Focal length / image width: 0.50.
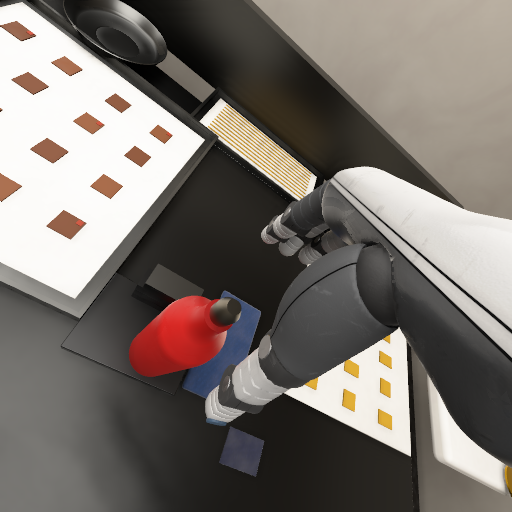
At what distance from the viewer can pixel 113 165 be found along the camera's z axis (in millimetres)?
651

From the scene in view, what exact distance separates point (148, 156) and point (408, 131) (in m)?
1.571

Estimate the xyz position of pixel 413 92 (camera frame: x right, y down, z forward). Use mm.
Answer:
(855, -887, 1454)

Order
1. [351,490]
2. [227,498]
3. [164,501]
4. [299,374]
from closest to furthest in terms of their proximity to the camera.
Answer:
[299,374]
[164,501]
[227,498]
[351,490]

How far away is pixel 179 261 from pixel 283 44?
0.766m

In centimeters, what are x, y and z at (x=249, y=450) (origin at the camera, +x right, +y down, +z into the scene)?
(-1.4, 41.2, 56.7)

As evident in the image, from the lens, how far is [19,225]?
0.500m

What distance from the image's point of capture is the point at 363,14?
50.46 inches

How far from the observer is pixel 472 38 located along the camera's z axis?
4.054 ft

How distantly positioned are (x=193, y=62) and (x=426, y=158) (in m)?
1.490

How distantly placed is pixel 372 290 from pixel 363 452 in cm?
84.4

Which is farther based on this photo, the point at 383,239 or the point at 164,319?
the point at 164,319

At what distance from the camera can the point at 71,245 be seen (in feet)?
1.748

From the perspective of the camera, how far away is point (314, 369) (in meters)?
0.120

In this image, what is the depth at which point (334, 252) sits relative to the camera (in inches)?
4.38

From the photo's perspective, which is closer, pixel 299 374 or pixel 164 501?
pixel 299 374

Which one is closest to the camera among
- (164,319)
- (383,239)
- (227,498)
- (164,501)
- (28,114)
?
(383,239)

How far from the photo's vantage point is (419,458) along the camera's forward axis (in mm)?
1761

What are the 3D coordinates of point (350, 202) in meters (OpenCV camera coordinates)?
(0.045, -0.026, 0.128)

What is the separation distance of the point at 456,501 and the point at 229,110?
91.83 inches

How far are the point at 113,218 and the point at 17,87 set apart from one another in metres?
0.368

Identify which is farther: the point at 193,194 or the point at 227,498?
the point at 193,194

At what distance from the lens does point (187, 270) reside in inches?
26.05
